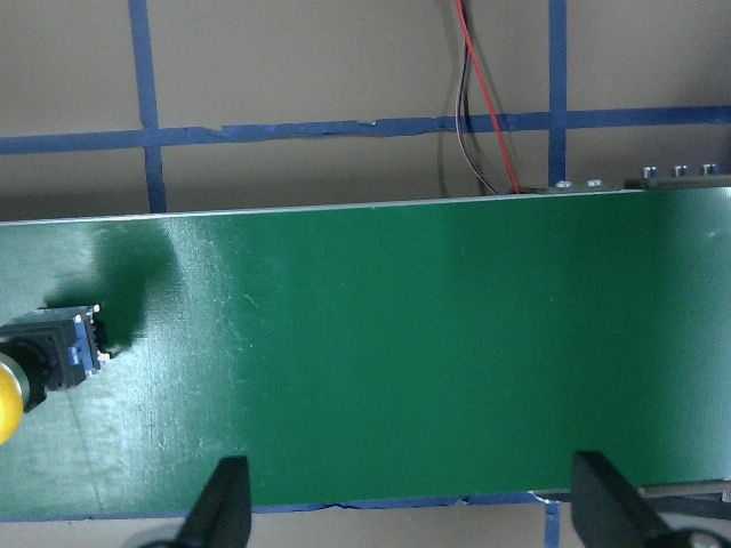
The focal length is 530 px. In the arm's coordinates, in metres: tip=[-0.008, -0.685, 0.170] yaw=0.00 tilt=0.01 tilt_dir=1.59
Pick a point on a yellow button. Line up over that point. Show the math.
Yellow button: pixel (11, 396)
Where the gripper would land: (393, 372)
Gap right in the picture ≈ -0.152 m
Gap up in the picture ≈ 0.008 m, ignoring height (the point only appears below the landing spot because of the viewpoint)
Picture right, in the arm's axes = (cos(yaw), sin(yaw)) = (cos(0.00), sin(0.00)) = (1.000, 0.000)
Picture up, in the arm's axes = (-sin(yaw), cos(yaw)) = (0.000, 1.000)
Move = gap right × picture right + gap up × picture up = -0.152 × (1.000, 0.000) + 0.008 × (0.000, 1.000) = (-0.152, 0.008) m
New position = tip + move = (-0.008, -0.685) + (-0.152, 0.008) = (-0.160, -0.677) m
Length of the move = √((-0.152)² + 0.008²) = 0.152 m
Already lined up (within 0.02 m)? 0.152 ≥ 0.02, so no
